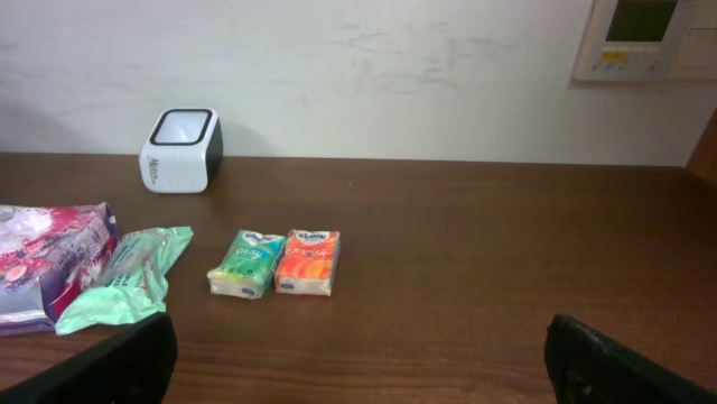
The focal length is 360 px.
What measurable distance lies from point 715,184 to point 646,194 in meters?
0.14

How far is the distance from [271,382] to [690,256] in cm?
47.2

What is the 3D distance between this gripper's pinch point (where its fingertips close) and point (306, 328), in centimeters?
23.2

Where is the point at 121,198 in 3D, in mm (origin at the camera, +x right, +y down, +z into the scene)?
(-327, -4, 505)

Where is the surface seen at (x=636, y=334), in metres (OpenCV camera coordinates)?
(0.243, 0.116, 0.311)

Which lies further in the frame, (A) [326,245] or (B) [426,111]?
(B) [426,111]

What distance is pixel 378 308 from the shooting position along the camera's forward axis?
333 mm

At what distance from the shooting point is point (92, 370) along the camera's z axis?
0.219ft

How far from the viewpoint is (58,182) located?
1.780 feet

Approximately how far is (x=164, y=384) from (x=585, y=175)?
67.0cm

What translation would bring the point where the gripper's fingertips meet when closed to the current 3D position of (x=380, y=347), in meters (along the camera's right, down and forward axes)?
(0.021, 0.085, 0.201)

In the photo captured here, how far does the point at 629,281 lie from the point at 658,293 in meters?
0.03

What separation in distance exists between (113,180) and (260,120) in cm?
24.1

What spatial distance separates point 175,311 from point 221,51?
15.97 inches

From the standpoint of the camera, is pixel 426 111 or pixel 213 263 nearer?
pixel 213 263

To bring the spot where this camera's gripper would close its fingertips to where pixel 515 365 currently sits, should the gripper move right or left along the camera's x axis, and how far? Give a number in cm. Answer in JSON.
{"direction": "right", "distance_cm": 12.6}

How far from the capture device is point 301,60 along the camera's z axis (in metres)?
0.56

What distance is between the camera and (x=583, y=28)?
1.727ft

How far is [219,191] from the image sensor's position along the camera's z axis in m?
0.53

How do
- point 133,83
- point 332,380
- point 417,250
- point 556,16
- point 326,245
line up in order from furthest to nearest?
point 133,83 > point 556,16 > point 417,250 > point 326,245 > point 332,380

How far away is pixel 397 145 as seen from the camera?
62.8 centimetres

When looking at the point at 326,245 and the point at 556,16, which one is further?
the point at 556,16

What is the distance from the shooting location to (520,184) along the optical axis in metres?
0.56

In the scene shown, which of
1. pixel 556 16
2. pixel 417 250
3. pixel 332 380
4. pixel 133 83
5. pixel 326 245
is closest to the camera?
pixel 332 380

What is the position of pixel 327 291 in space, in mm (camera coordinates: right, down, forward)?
(-25, 84, 337)

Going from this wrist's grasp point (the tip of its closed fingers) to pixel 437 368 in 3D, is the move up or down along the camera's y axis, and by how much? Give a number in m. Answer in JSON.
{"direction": "down", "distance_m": 0.095}

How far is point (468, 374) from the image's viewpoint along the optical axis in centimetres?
27.6
